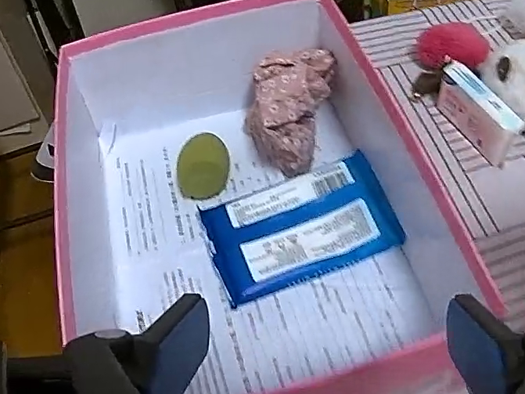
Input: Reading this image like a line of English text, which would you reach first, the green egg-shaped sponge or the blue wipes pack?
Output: The green egg-shaped sponge
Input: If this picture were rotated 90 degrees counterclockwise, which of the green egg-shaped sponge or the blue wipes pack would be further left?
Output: The green egg-shaped sponge
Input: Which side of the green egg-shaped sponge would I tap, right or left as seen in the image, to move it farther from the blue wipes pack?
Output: Right
